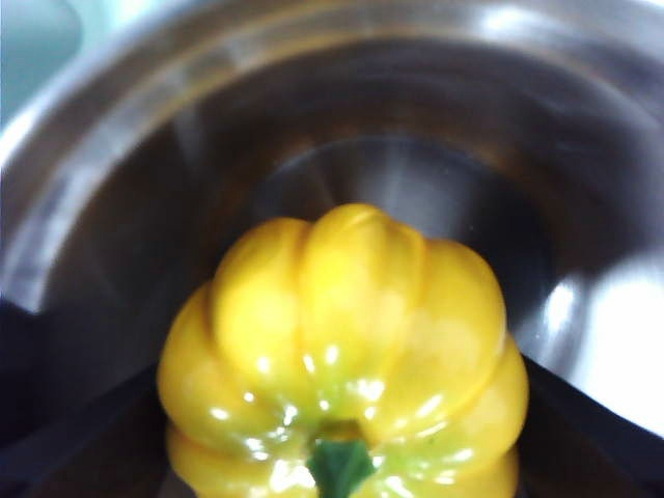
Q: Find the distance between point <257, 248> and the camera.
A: About 86 millimeters
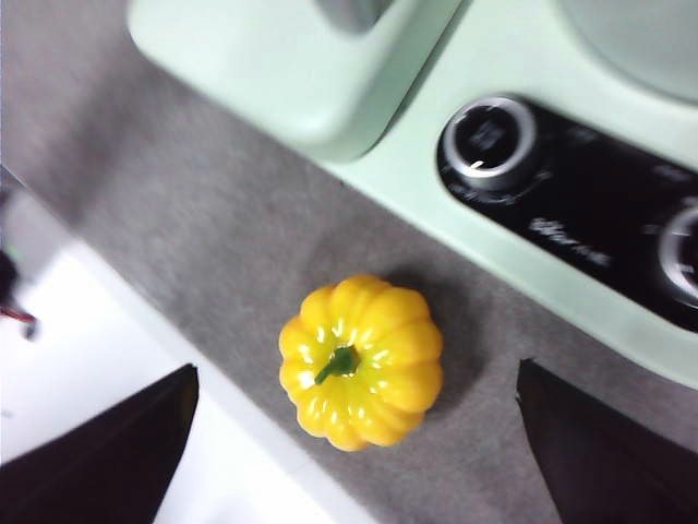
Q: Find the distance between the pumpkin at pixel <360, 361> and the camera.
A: About 222 millimeters
